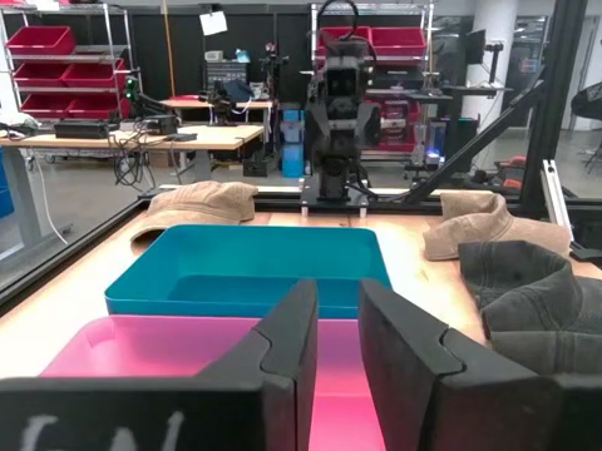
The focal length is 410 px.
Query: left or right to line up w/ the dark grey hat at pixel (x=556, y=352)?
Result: right
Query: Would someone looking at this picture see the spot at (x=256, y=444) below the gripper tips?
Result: yes
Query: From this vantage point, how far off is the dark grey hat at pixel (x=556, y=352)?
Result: ~12.5 inches
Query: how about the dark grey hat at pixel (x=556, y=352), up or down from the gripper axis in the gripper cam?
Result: down
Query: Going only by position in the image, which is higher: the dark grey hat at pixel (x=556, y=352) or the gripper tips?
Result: the gripper tips
